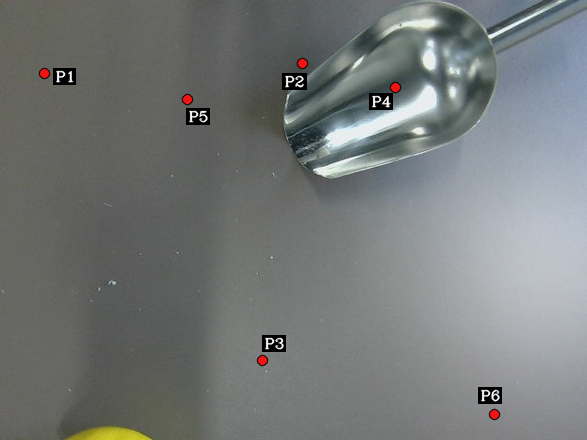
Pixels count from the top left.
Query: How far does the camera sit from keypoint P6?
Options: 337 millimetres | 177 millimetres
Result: 337 millimetres
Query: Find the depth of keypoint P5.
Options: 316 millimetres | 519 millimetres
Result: 316 millimetres
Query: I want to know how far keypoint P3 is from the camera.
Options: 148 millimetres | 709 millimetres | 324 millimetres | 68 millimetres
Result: 324 millimetres
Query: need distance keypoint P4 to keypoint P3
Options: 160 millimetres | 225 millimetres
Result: 225 millimetres
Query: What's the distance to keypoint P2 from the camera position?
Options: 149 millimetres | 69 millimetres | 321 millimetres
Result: 321 millimetres
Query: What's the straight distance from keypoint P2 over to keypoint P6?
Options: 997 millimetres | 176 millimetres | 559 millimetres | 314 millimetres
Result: 314 millimetres
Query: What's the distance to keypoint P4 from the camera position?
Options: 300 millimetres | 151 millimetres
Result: 300 millimetres
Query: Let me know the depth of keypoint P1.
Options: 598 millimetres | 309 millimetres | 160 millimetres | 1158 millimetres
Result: 309 millimetres
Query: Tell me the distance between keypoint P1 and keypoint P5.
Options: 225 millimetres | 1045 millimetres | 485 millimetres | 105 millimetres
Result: 105 millimetres
